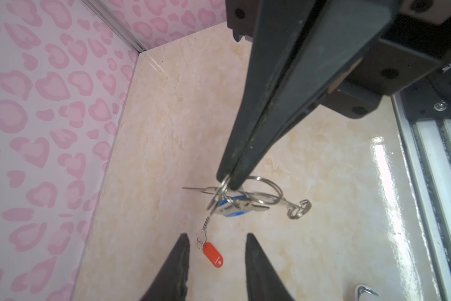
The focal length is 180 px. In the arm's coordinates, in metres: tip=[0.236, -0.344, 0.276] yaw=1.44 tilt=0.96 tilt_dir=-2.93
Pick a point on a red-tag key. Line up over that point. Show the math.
Red-tag key: at (211, 251)
Spot straight below the gripper: (278, 230)
Offset right in the picture ≈ -0.131 m
Offset up in the picture ≈ -0.034 m
Picture right, in the arm's axes = (cos(yaw), sin(yaw)) = (cos(1.44), sin(1.44)) = (0.130, 0.991)
Picture up, in the arm's axes = (-sin(yaw), cos(yaw)) = (-0.991, 0.130)
Move = offset right × picture right + offset up × picture up = -0.131 × (0.130, 0.991) + (-0.034) × (-0.991, 0.130) = (0.017, -0.134) m
Goal = tip + move = (0.236, -0.344) + (0.017, -0.134) = (0.253, -0.478) m
Length of the move = √(0.017² + (-0.134)²) = 0.135 m
Lined up before the move (within 0.02 m)? 0.135 ≥ 0.02, so no
